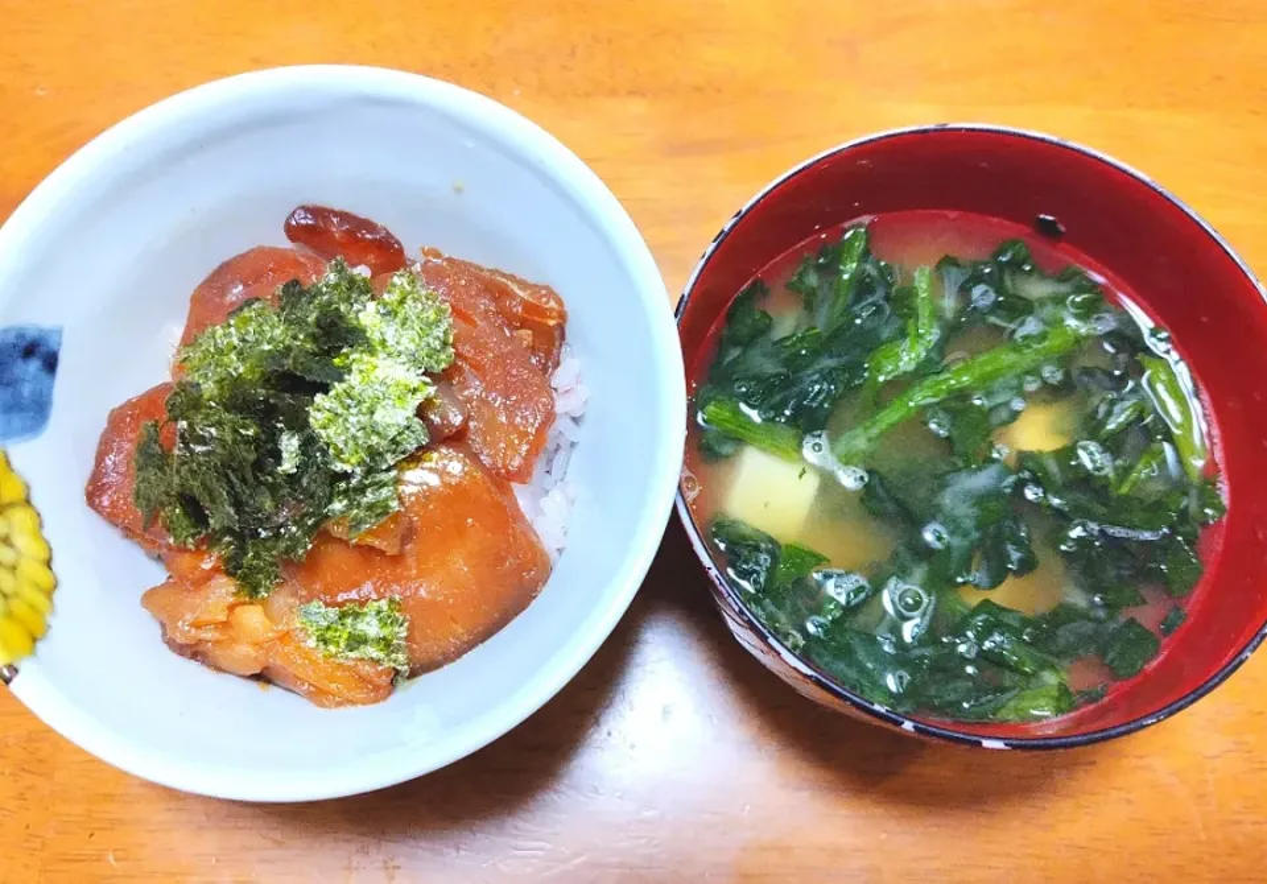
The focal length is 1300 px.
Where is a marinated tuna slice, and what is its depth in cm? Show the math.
Location: (436, 561)
Edges: (269, 603), (533, 532)
Span in pixels = sqrt((533 - 269)**2 + (603 - 532)**2) = 273 px
Actual span ~ 5.0 cm
Distance = focal length * actual span / span in pixels = 1300 * 5.0 / 273 = 23.8 cm
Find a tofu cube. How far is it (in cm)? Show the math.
Location: (771, 494)
Edges: (733, 473), (808, 513)
Span in pixels = sqrt((808 - 733)**2 + (513 - 473)**2) = 85 px
Actual span ~ 1.8 cm
Distance = focal length * actual span / span in pixels = 1300 * 1.8 / 85 = 27.5 cm
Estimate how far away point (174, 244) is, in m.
0.252
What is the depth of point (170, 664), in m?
0.239
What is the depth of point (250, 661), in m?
0.233
